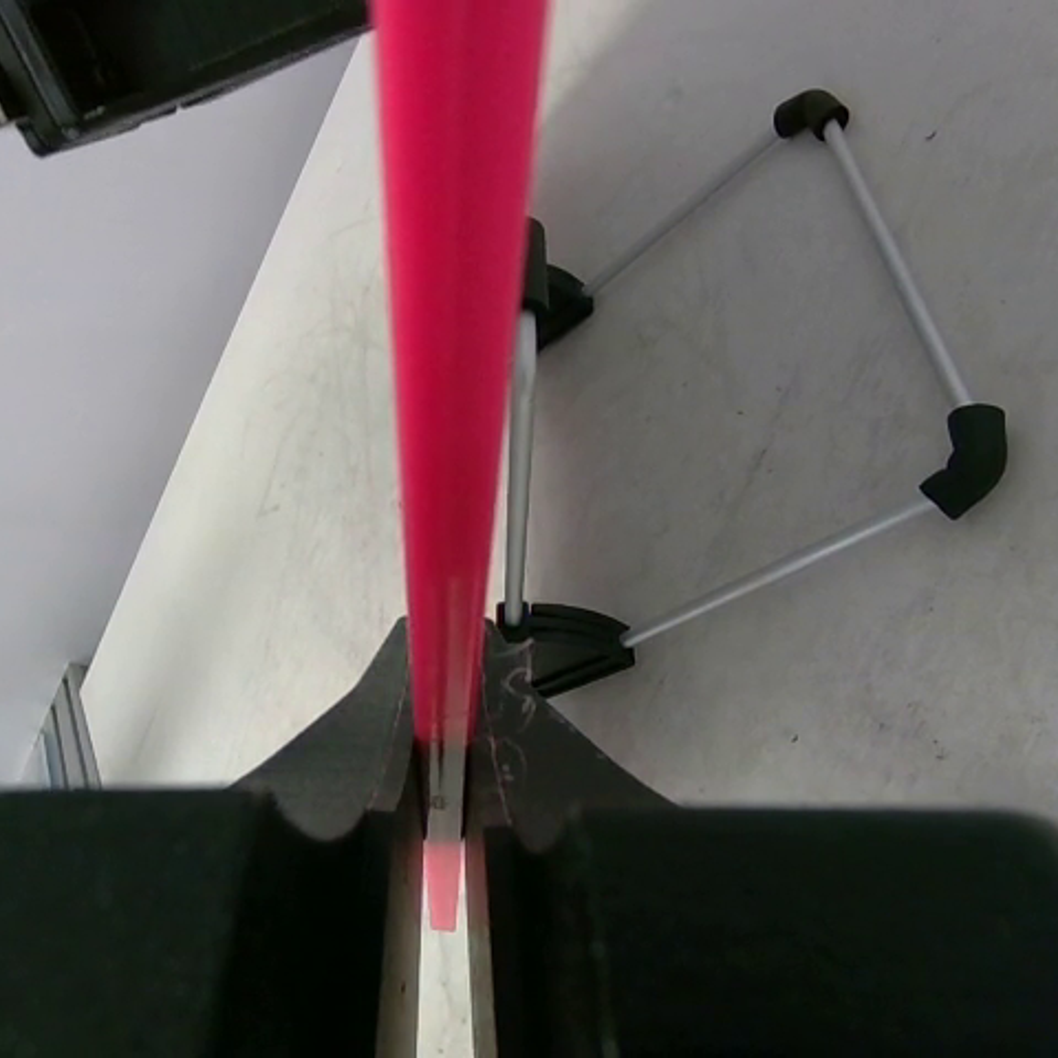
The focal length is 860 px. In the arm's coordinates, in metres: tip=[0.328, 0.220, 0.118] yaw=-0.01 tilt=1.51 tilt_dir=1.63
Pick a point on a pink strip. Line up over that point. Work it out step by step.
Pink strip: at (457, 65)
Where the gripper would land: (795, 768)
Error right in the image ~ 0.091 m, after correcting for the viewing angle (in raw pixels, the point is left of the landing spot)
Error up in the image ~ -0.032 m, after correcting for the viewing angle (in raw pixels, the point is above the landing spot)
Image right, in the arm's axes = (cos(yaw), sin(yaw)) = (cos(-0.01), sin(-0.01)) = (1.000, -0.010)
Image up, in the arm's axes = (-sin(yaw), cos(yaw)) = (0.010, 1.000)
Move = error right * image right + error up * image up = 0.091 * (1.000, -0.010) + (-0.032) * (0.010, 1.000) = (0.091, -0.033) m
Goal = tip + move = (0.328, 0.220) + (0.091, -0.033) = (0.419, 0.187) m
Length of the move = sqrt(0.091**2 + (-0.033)**2) = 0.097 m
Lined up before the move (within 0.02 m)? 0.097 >= 0.02, so no
